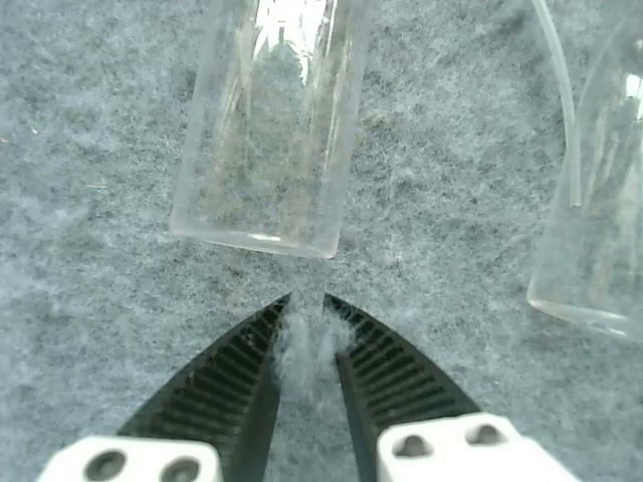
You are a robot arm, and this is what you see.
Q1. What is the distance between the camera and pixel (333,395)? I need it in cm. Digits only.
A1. 13.1

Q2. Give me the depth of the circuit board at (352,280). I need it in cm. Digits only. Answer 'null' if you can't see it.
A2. null

